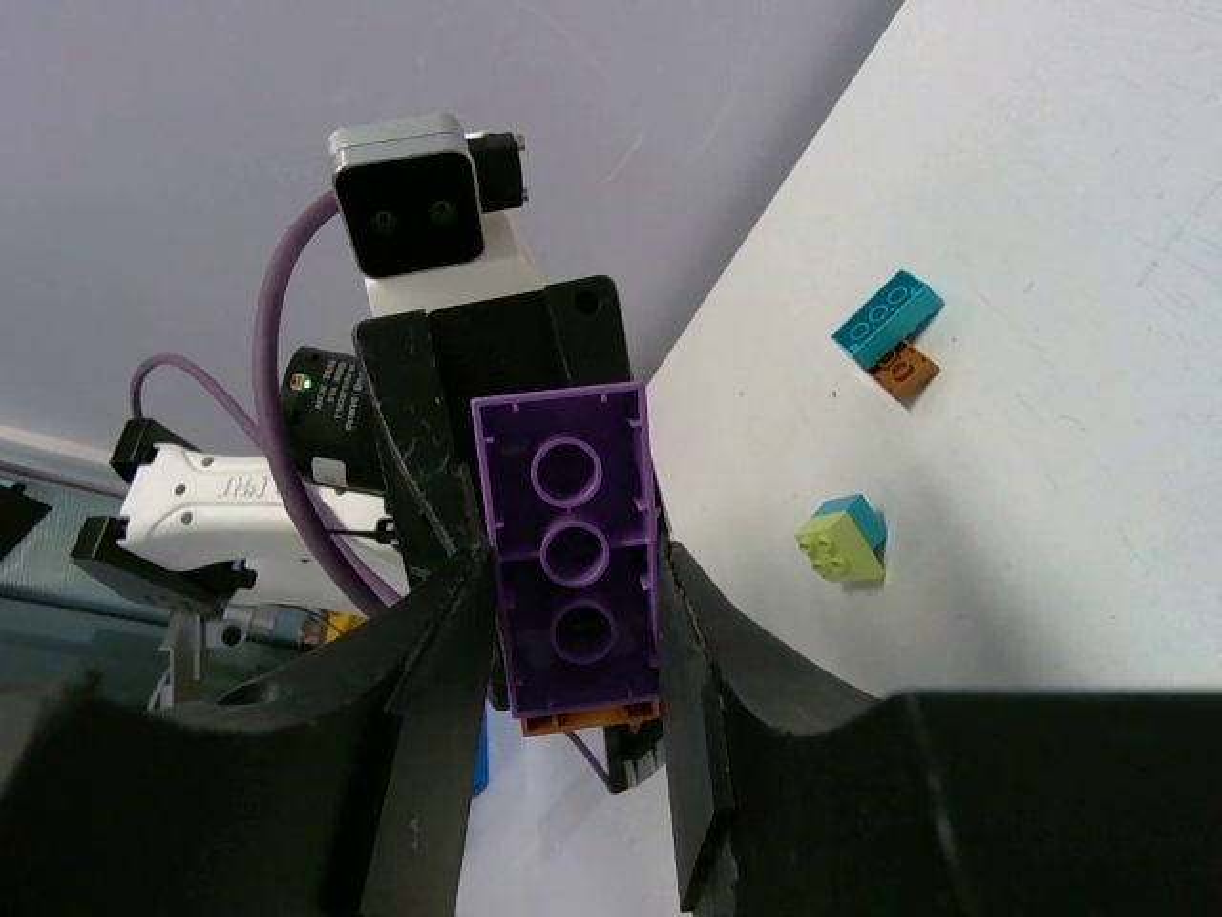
Which way along the image's horizontal axis does the purple plastic brick located at (566,469) need to go to meet the yellow lego located at (829,539)? Reply with left or right. Answer: Right
Check this for me: is the yellow lego located at (829,539) narrower than 3 inches? Answer: Yes
to bring the yellow lego located at (829,539) to the purple plastic brick located at (566,469), closer to camera or farther from camera? Answer: Closer
